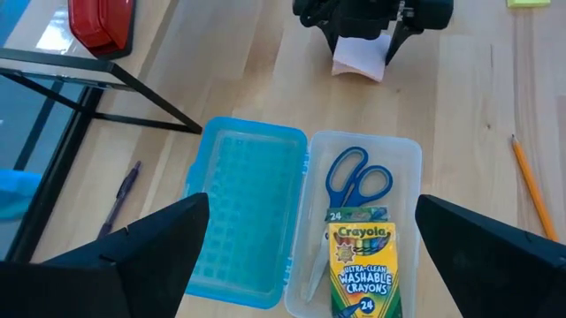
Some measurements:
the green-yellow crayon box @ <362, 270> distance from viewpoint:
30 cm
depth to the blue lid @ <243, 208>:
37 cm
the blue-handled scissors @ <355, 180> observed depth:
36 cm
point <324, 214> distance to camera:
36 cm
